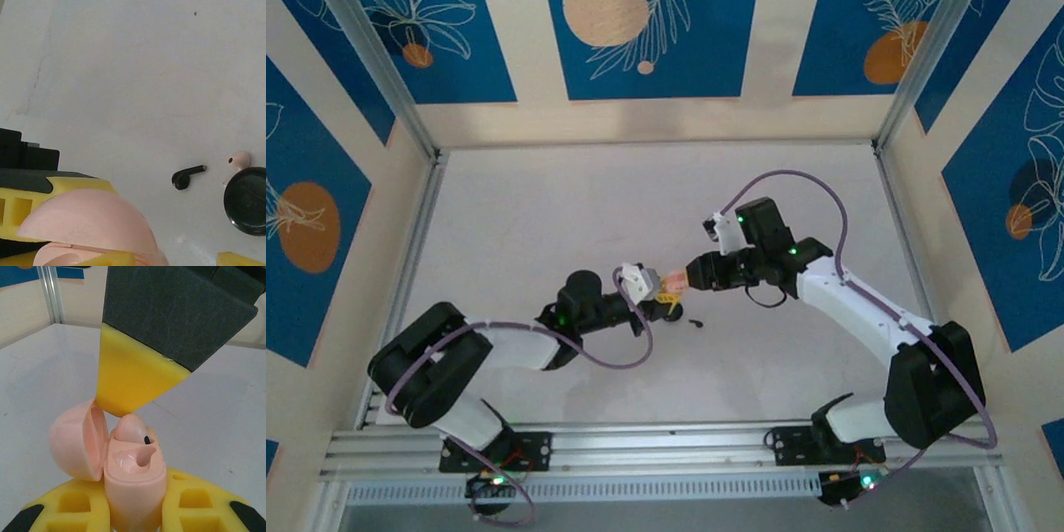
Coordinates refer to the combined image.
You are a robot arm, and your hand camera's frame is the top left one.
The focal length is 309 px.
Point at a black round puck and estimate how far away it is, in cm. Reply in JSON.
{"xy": [258, 199], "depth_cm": 21.4}
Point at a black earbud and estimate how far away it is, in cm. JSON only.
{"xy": [188, 175], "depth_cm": 27.0}
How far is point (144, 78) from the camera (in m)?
0.318
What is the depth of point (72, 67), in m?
0.396
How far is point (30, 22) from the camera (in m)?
0.479
